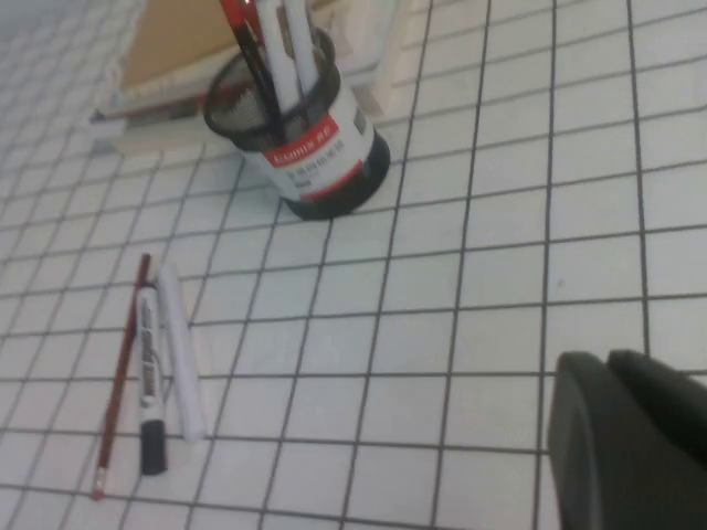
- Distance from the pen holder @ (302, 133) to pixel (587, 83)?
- 0.183 m.
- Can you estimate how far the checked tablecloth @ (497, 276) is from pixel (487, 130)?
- 0.113 m.
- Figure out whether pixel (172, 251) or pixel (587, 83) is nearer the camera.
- Pixel (587, 83).
